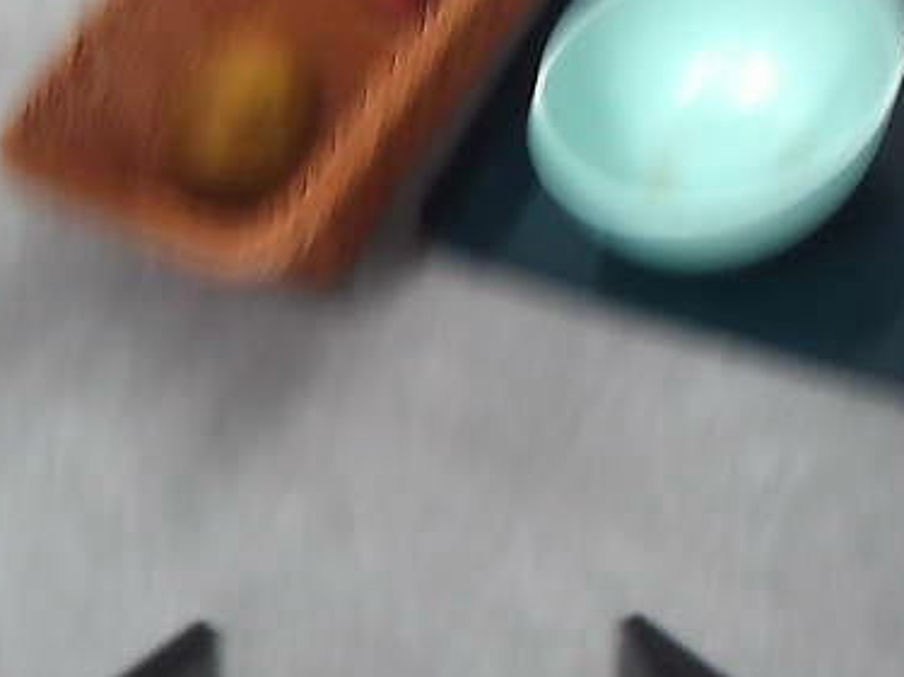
1. If this photo were mirrored horizontally, on which side of the fruit seen at (244, 107) would the gripper appear, right or left?
left
2. Would cropping away the left half of the photo leave the fruit seen at (244, 107) in it?
no
